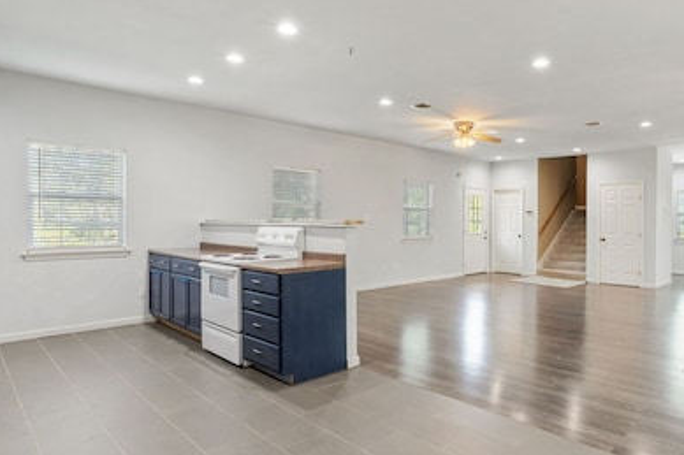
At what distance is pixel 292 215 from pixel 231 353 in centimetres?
334

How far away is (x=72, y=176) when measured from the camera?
5.50m

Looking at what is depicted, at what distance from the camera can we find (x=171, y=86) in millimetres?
5356

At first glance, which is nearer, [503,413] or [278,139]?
[503,413]

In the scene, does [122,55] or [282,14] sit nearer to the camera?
[282,14]

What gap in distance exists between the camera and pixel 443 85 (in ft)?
15.3

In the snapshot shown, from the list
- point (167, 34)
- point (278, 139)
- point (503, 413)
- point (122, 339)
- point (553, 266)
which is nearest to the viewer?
point (503, 413)

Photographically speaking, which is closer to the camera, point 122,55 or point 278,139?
point 122,55

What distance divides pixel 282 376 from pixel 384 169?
5271 millimetres

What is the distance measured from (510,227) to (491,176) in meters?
1.36

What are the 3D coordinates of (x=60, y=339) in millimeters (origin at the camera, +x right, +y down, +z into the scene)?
(-2810, 1147, 5256)

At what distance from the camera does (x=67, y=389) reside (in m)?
3.86

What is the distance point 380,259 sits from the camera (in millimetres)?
8403

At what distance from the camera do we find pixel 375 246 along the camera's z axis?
8303mm

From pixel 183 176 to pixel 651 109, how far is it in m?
6.02

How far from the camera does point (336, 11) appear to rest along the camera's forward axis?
315cm

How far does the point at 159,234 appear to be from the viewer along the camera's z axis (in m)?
6.00

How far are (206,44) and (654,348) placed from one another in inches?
201

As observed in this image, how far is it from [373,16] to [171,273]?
3.58 metres

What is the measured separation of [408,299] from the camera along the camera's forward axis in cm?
720

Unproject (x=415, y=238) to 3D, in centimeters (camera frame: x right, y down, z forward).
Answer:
(155, 21, 894)

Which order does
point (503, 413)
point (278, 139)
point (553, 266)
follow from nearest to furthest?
point (503, 413) < point (278, 139) < point (553, 266)

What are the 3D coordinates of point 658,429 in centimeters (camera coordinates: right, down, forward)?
(201, 128, 259)
